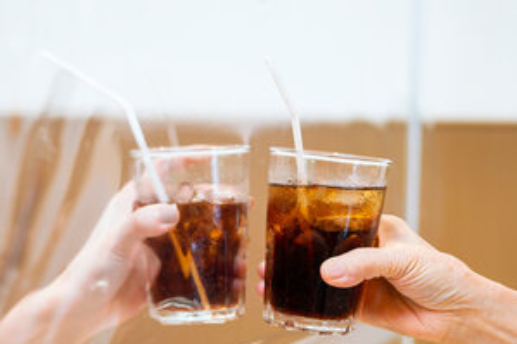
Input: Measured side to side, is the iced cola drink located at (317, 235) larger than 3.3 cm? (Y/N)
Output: Y
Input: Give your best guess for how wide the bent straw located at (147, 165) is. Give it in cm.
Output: 0.5
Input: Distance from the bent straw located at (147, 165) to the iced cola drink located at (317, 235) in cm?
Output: 13.8
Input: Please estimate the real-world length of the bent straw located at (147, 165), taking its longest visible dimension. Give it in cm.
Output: 19.5
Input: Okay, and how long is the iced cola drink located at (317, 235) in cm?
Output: 12.0
